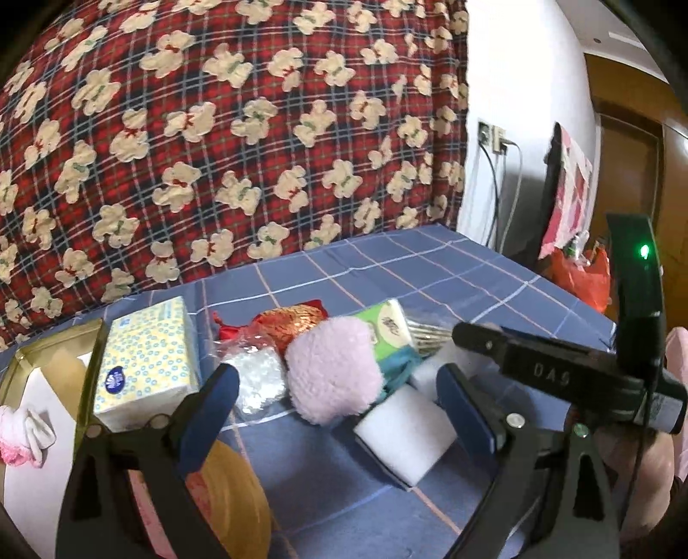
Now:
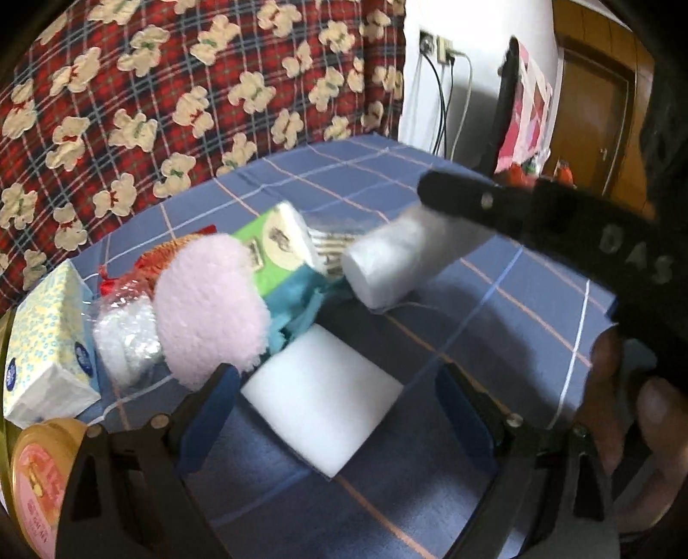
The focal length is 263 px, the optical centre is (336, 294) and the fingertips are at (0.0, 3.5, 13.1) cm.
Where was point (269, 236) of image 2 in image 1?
[383, 322]
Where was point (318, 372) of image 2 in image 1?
[407, 416]
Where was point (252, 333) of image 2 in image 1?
[374, 386]
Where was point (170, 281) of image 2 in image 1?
[310, 343]
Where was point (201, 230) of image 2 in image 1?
[310, 302]
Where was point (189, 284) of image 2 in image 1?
[330, 348]
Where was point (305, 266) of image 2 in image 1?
[407, 346]
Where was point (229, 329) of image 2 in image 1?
[359, 382]
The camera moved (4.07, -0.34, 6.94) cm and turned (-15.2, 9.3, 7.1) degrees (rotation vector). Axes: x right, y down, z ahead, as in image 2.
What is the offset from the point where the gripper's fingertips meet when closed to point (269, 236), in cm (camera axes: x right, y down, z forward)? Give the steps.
In image 1: (383, 322)
Lens distortion: small
With the camera's turn undone = (383, 322) rotated by (15.2, -9.3, -7.1) degrees = (339, 249)
Parallax in x = 339 - 269 = 70 px
Pixels from centre = 339 - 336 = 3 px
Depth = (focal length * move right - pixels from centre * move ahead) / parallax = (263 * 4.07 - 3 * 6.94) / 70 = (1070.41 - 20.82) / 70 = 1049.59 / 70 = 15.0 cm
Right of the camera: about -4.0 cm
Down from the camera: about -3.4 cm
Offset = (right, down, depth) - fingertips = (-4.0, -3.4, 15.0) - (0.0, 3.5, 13.1) = (-4.0, -6.9, 1.9) cm
Would closing now pinch that exact spot? no
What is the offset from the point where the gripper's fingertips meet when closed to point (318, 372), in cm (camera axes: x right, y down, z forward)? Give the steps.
In image 1: (407, 416)
Lens distortion: too large to triangulate
Depth: about 11.4 cm
Right of the camera = (x - centre x) * depth / focal length = (318 - 336) * 11.4 / 263 = -0.8 cm
Down from the camera = (y - centre y) * depth / focal length = (372 - 294) * 11.4 / 263 = 3.4 cm
Offset = (right, down, depth) - fingertips = (-0.8, 3.4, 11.4) - (0.0, 3.5, 13.1) = (-0.8, -0.1, -1.7) cm
Would closing now pinch that exact spot? yes
